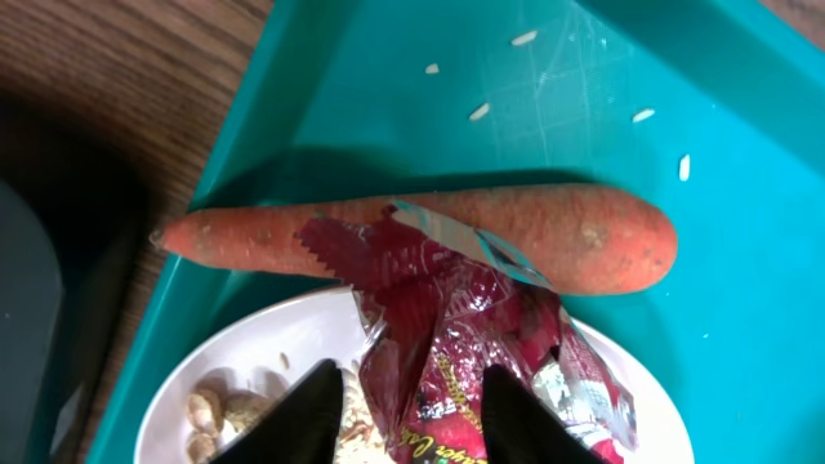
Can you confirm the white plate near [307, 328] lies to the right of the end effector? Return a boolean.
False
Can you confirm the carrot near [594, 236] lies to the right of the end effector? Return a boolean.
True
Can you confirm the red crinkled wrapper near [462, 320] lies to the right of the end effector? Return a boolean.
True
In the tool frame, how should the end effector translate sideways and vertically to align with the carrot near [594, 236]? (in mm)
43 millimetres to the right and 29 millimetres up
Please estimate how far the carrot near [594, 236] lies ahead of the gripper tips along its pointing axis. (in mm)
17 millimetres
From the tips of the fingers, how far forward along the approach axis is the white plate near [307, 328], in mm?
31 millimetres
